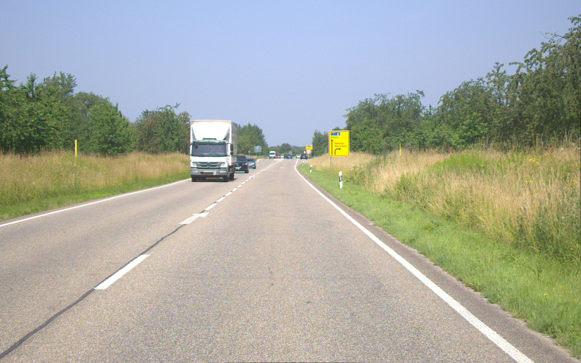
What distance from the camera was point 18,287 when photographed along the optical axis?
473 inches

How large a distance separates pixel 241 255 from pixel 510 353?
317 inches

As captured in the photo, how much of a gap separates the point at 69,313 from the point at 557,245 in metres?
8.80

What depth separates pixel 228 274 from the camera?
43.9 ft

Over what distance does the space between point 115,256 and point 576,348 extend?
8.63 meters

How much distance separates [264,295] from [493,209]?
1084 cm

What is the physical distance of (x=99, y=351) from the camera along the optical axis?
8198mm

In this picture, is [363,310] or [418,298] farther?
[418,298]

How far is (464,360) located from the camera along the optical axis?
7.94 meters

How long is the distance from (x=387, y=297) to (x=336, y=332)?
7.54 feet

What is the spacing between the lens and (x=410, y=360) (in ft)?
26.1

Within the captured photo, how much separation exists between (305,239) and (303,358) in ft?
36.5

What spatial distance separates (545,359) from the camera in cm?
802

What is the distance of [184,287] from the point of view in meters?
12.2

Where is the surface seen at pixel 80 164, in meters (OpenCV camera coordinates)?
(-9.93, -0.63, 49.39)

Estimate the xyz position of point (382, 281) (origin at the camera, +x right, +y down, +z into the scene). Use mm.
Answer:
(1163, 1277, 12827)

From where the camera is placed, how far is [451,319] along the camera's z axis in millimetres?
9954

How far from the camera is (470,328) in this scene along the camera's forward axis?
945 cm

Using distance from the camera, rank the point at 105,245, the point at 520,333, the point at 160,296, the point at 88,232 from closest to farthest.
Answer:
the point at 520,333 < the point at 160,296 < the point at 105,245 < the point at 88,232

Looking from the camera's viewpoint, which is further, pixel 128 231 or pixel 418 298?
pixel 128 231

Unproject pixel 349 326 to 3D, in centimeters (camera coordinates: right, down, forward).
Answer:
(56, 135, 952)

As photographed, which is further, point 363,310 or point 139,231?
point 139,231

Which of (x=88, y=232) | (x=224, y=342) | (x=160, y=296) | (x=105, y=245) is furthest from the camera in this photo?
(x=88, y=232)
